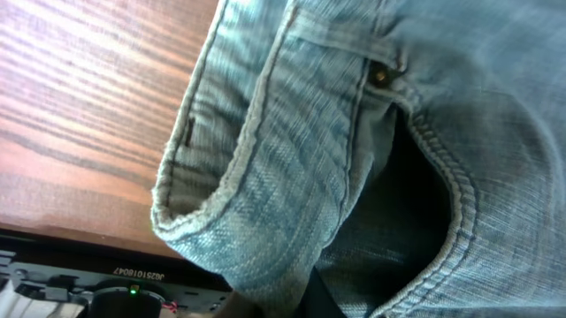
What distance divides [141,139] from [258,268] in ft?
0.479

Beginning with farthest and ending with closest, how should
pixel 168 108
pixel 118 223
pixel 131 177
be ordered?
pixel 118 223 > pixel 131 177 > pixel 168 108

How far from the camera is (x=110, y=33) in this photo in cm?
13.8

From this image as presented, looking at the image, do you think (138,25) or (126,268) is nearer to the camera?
(138,25)

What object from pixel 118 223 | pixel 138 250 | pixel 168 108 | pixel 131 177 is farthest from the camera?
pixel 138 250

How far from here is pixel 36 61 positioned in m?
0.145

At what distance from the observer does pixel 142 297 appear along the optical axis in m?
0.260

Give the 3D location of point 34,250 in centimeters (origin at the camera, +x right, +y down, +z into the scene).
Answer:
(-21.6, 7.8, 24.5)

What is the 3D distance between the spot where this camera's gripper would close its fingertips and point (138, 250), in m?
0.241

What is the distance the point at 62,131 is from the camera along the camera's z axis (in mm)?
177

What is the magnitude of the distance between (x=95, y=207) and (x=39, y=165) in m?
0.052

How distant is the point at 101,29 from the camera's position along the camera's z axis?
0.136 metres

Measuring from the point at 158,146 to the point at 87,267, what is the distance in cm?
15.5

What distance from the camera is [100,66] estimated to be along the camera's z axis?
0.489 feet

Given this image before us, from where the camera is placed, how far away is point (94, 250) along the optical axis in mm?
268

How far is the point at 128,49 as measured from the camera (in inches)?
5.66

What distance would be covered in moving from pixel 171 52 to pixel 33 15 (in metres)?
0.061

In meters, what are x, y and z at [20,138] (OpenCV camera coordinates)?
(-0.166, -0.014, 0.179)

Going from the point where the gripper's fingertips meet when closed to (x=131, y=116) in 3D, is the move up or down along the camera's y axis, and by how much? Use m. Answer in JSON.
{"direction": "up", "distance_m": 0.060}

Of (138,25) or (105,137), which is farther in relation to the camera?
(105,137)

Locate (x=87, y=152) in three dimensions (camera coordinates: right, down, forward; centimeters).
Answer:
(-13.1, -0.5, 19.0)

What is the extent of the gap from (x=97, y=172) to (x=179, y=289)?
0.142 metres

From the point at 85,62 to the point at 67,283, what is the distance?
0.732ft

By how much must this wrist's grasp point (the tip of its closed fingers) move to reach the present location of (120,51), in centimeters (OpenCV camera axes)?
(-8.2, -8.9, 4.9)

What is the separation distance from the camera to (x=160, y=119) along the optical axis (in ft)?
0.573
